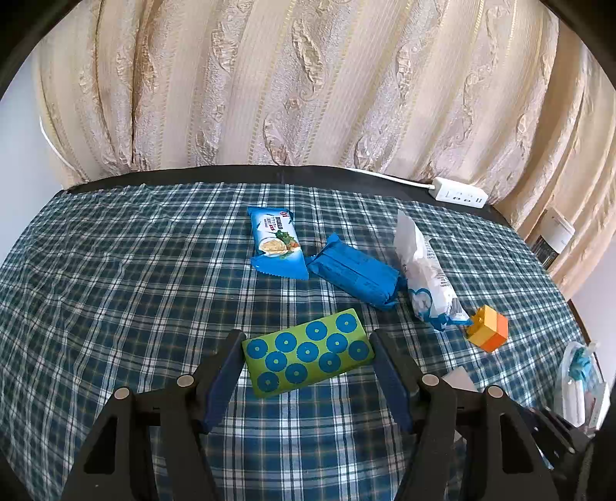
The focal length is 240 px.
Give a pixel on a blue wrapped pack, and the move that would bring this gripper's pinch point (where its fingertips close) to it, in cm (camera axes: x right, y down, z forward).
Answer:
(354, 276), offset (4.2, -3.0, 8.9)

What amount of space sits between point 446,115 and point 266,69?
33.7 centimetres

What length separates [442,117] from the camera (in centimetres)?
33.4

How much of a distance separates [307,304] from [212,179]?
0.287m

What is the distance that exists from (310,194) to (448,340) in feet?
0.922

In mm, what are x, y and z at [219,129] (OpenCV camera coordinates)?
(-153, -240, 328)

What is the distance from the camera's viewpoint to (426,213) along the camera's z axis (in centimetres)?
38.2

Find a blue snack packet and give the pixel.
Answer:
(275, 243)

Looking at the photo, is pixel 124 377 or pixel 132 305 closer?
pixel 124 377

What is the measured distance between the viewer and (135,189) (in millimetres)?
319

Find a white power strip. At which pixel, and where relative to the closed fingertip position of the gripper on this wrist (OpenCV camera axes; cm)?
(458, 195), offset (33.4, -20.5, 30.7)

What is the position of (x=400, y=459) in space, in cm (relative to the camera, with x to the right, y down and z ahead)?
(6.7, 13.9, 12.5)

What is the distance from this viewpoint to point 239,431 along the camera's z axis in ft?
0.429

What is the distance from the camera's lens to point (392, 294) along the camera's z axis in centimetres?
21.6

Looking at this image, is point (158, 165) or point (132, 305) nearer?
point (132, 305)

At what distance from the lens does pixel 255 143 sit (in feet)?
1.223

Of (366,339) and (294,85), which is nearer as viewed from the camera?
(366,339)

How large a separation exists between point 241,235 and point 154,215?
14.3cm

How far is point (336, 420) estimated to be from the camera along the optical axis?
146mm

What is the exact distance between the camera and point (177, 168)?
0.378m
